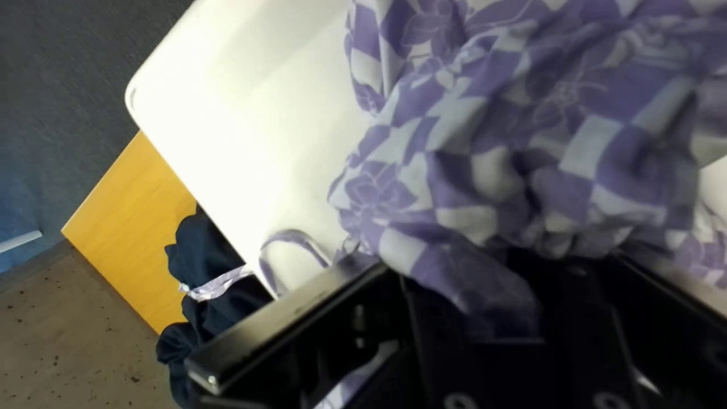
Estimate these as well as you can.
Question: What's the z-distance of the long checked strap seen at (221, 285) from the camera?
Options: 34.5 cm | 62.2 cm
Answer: 34.5 cm

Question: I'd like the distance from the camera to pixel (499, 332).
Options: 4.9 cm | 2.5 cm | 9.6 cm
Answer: 9.6 cm

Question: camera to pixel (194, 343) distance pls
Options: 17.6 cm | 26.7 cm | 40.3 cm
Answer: 40.3 cm

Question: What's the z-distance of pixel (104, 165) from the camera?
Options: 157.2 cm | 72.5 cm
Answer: 157.2 cm

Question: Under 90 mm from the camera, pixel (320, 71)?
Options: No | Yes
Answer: No

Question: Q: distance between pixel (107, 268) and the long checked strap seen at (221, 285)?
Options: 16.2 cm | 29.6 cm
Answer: 29.6 cm

